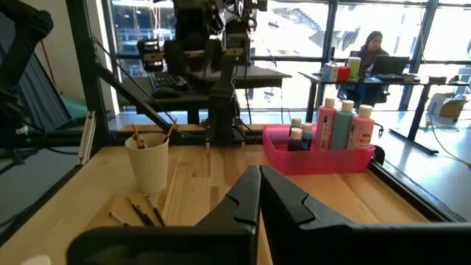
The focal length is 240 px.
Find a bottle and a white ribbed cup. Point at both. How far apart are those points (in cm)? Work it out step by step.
Bottle: pixel (362, 126), depth ≈ 55.2 cm
White ribbed cup: pixel (149, 158), depth ≈ 45.4 cm
Offset across the image ≈ 45.9 cm
Depth offset = 55.2 − 45.4 = 9.8 cm
Distance = √(offset across the image² + depth offset²) = √(45.9² + 9.8²) = 46.9 cm
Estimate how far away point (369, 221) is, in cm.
43.2
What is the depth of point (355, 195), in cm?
50.5
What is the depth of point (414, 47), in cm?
357.7
